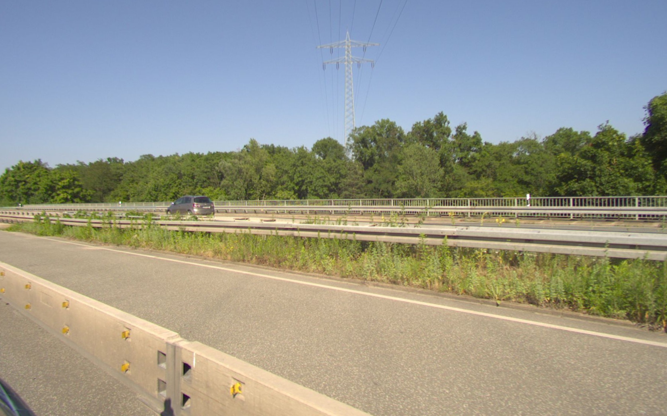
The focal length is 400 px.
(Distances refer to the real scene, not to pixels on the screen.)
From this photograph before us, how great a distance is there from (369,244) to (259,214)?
26.8 metres

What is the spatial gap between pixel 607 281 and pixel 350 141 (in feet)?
247

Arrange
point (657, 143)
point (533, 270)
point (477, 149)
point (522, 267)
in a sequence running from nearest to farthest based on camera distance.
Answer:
point (533, 270) < point (522, 267) < point (657, 143) < point (477, 149)

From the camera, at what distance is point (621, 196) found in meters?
19.2

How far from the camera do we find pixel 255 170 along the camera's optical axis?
6806 cm

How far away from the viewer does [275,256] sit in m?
9.45

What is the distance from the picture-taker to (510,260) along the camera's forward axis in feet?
22.6

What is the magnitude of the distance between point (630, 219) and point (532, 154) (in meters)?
55.9

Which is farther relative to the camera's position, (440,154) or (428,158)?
(440,154)

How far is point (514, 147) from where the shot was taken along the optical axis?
2799 inches

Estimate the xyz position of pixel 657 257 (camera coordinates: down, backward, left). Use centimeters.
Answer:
(55, -466, -367)

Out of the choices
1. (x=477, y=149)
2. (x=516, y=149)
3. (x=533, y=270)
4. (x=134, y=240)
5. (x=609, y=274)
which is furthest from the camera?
(x=477, y=149)

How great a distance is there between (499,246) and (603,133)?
695 inches

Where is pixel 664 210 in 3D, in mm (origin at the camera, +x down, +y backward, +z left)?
(84, -16143, -13026)

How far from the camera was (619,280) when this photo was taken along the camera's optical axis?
17.0ft

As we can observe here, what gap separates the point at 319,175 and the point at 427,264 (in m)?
60.3

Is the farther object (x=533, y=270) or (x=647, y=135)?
(x=647, y=135)

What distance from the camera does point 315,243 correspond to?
29.5ft

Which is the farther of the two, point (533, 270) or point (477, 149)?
point (477, 149)

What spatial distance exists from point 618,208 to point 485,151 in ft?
201

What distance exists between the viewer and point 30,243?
53.2ft

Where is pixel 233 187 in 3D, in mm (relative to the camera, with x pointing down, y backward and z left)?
(-3671, -71242, 18073)

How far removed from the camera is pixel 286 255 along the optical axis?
10023 millimetres
